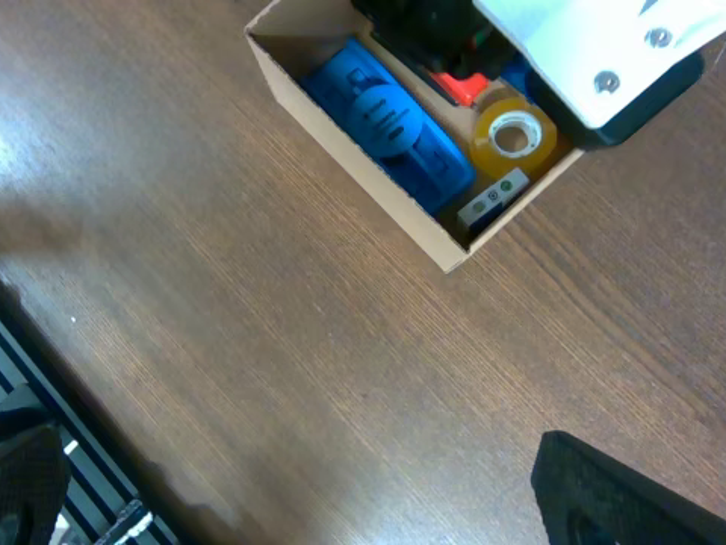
**How far forward of the tool tip is the box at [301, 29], along the tool axis?
A. 30.2 centimeters B. 47.2 centimeters**
A.

**To get the box straight ahead of the gripper, up or down in its camera view?
A. up B. down**
A.

